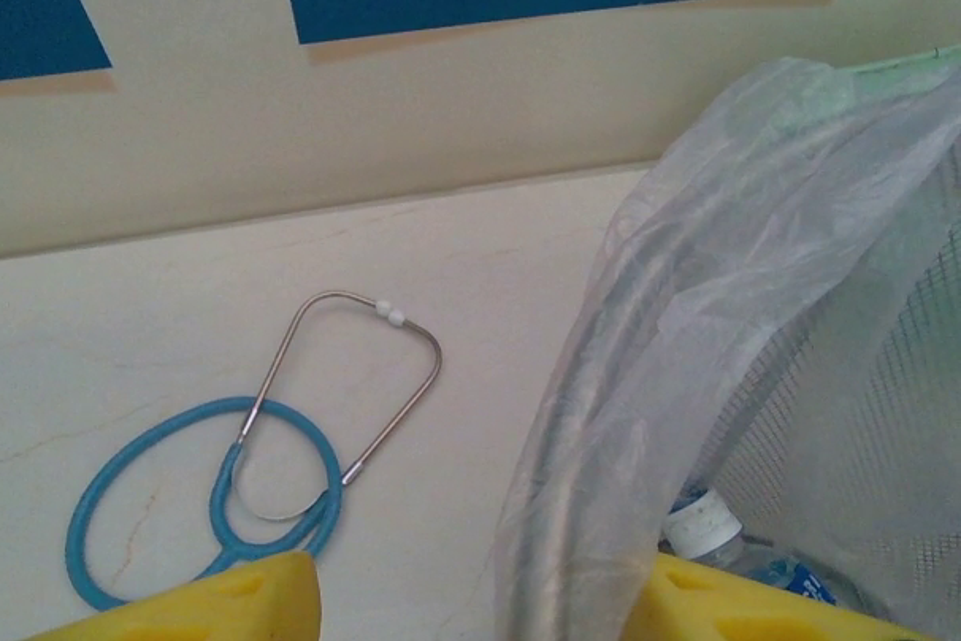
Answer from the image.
Would a leftward swipe starting at the stethoscope located at 317,519, as seen by the camera, head toward the blue-capped bottle located at 701,530? no
In image pixels, stepping by dx = x of the stethoscope located at 317,519 minus x of the blue-capped bottle located at 701,530 moves you which way, right or left? left
